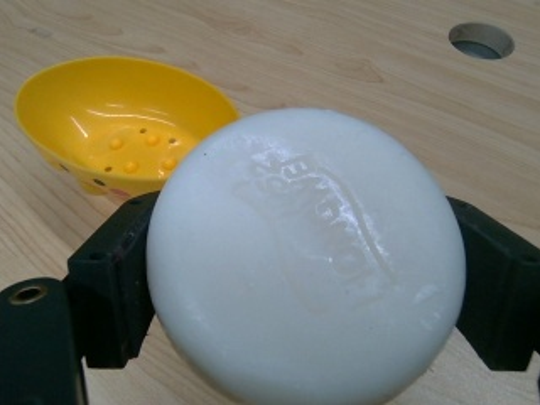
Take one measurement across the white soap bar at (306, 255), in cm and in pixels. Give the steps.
Actual size: about 6.3 cm
Edge pixels: (147, 255), (463, 255)
Size in the image = 463 - 147 = 316 px
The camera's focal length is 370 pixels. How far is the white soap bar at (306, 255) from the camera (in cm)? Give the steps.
Distance = focal length * actual size / size in the image = 370 * 6.3 / 316 = 7.4 cm
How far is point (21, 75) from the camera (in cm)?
28.7
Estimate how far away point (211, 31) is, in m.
0.31
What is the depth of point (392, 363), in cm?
6.4
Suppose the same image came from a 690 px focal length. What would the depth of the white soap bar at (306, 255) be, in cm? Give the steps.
Distance = focal length * actual size / size in the image = 690 * 6.3 / 316 = 13.8 cm
